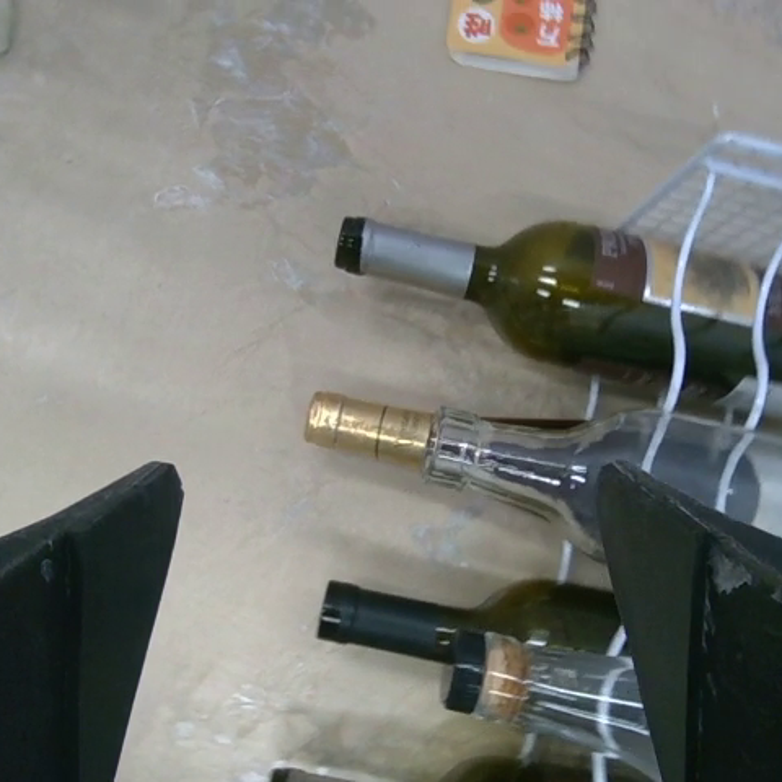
If I slice the image with a vertical cut through the gripper, which piece, left or right, would contain the bottle at (x=571, y=285)? Return JSON. Answer: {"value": "right"}
If we cropped this photo down to only its left half, would the bottle at (x=571, y=285) still be in it? Return JSON. Answer: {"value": "no"}
